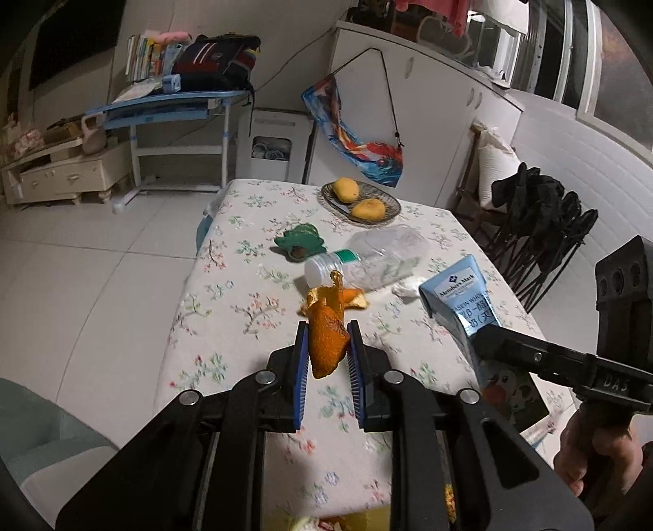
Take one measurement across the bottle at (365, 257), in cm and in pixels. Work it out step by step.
True size: about 6.9 cm
Edges: (359, 232), (373, 289)
Size in the image = sqrt((373 - 359)^2 + (289 - 232)^2) = 59 px
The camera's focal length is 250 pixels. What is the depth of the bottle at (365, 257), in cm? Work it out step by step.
Distance from the camera = focal length * true size / size in the image = 250 * 6.9 / 59 = 29.2 cm
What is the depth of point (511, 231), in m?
0.962
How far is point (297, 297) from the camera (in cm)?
27.0
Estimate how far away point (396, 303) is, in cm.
29.3
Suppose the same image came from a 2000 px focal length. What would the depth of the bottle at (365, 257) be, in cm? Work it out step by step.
Distance from the camera = focal length * true size / size in the image = 2000 * 6.9 / 59 = 233.9 cm
